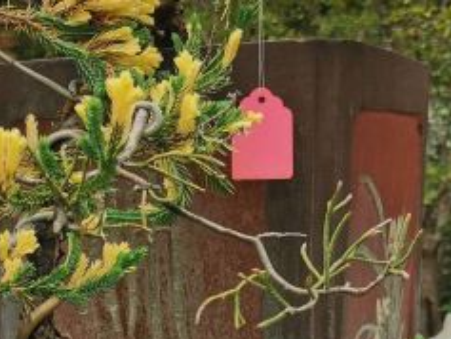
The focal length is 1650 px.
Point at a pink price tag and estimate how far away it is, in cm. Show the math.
Position in the image: (265, 141)
Edges: (261, 179), (271, 92)
Span in pixels = sqrt((271 - 261)^2 + (179 - 92)^2) = 88 px
Actual span ≈ 4.9 cm
Distance = focal length * actual span / span in pixels = 1650 * 4.9 / 88 = 91.9 cm
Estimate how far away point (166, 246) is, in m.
0.974
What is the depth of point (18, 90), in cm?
97.7
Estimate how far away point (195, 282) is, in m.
0.971
